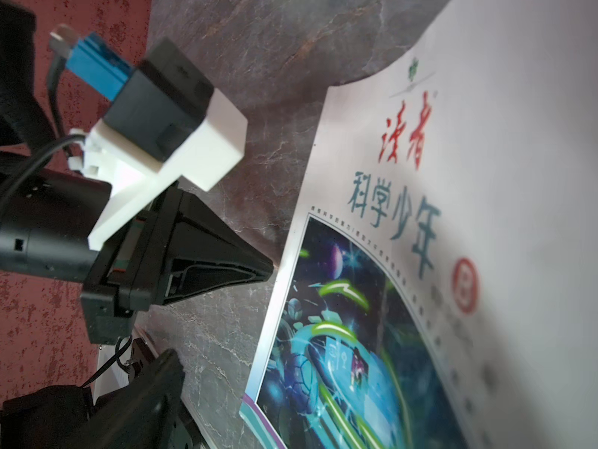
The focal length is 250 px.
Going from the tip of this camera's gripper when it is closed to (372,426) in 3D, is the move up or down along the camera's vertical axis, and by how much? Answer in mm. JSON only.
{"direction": "down", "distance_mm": 63}

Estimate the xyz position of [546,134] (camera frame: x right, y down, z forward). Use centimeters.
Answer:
(10.4, -3.5, 11.0)

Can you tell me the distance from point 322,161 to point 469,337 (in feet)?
0.42

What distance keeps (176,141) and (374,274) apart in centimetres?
12.6

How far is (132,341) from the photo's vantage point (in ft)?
1.32

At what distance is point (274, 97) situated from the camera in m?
0.22

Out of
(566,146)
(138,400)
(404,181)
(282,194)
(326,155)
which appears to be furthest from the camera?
(282,194)

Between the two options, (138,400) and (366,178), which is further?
(366,178)

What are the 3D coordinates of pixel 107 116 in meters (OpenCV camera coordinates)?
(-0.072, -0.038, 0.090)

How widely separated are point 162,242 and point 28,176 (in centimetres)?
7.1

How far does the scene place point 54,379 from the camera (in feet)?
1.65

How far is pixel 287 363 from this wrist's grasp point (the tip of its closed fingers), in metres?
0.12

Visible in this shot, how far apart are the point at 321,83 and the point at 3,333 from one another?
663 millimetres

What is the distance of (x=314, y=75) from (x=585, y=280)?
187 mm

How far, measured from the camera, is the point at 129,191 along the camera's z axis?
0.11 m

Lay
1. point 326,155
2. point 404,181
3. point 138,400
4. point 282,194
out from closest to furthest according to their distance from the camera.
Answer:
point 138,400, point 404,181, point 326,155, point 282,194

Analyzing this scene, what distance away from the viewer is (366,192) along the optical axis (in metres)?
0.16

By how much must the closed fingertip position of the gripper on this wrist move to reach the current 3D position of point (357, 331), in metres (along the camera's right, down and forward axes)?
(0.041, 0.014, 0.067)

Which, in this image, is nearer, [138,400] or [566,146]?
[138,400]

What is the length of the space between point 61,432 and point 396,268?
33.2 cm

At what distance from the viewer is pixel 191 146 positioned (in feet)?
0.32

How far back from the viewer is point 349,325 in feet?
0.55

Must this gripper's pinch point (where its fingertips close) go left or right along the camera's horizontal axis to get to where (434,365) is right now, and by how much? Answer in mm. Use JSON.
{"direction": "right", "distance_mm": 74}

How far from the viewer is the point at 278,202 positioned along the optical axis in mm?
215

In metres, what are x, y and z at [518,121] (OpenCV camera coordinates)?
(0.098, -0.043, 0.115)

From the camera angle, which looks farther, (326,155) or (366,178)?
(326,155)

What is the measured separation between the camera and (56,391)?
0.26 m
